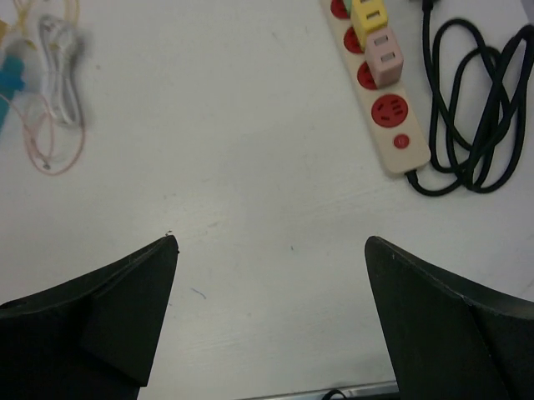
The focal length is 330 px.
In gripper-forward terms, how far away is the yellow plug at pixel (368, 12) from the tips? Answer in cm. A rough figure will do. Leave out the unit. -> 26
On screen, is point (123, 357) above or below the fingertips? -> below
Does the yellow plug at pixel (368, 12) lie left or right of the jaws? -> right
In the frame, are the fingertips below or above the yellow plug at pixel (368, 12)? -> below
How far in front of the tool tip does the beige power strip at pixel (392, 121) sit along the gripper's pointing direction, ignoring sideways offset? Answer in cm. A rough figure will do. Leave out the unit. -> 21
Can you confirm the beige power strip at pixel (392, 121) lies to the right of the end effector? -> yes
